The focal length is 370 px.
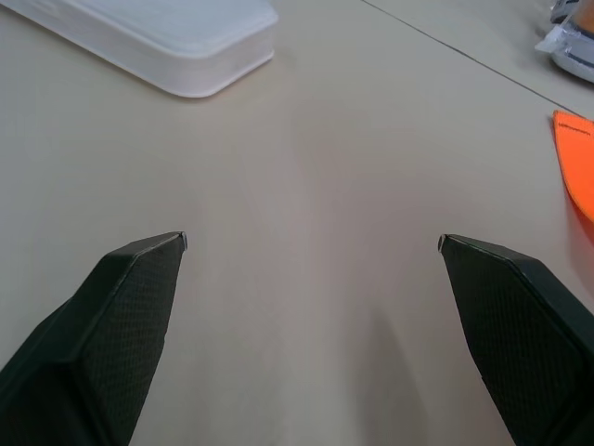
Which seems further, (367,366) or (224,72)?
(224,72)

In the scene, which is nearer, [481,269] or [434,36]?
[481,269]

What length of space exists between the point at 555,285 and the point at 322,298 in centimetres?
7.6

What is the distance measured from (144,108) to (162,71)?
0.80 inches

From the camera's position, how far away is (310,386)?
0.363 feet

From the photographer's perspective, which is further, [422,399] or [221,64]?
[221,64]

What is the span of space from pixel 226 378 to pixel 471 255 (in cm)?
7.4

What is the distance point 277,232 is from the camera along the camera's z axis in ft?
0.470

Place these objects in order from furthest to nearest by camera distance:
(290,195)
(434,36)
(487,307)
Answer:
(434,36)
(290,195)
(487,307)

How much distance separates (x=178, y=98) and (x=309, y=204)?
0.090 metres

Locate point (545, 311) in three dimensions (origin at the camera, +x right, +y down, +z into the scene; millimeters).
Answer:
(42, 15, 60)

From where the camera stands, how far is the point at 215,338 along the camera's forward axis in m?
0.112

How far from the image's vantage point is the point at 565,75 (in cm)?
30.4

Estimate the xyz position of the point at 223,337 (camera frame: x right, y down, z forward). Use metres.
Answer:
(-0.021, 0.035, 0.113)

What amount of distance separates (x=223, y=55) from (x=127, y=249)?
0.420 feet

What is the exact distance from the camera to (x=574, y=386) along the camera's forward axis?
54mm

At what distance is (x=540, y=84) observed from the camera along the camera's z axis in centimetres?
28.8

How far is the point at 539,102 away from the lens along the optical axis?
26.8 cm

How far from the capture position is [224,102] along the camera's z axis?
7.51 inches

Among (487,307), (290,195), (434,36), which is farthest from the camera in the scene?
(434,36)

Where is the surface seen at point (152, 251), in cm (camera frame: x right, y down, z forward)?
(-3.0, 0.6, 8.0)

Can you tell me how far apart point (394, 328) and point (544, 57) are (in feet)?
1.079

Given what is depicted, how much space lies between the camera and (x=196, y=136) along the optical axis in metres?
0.170
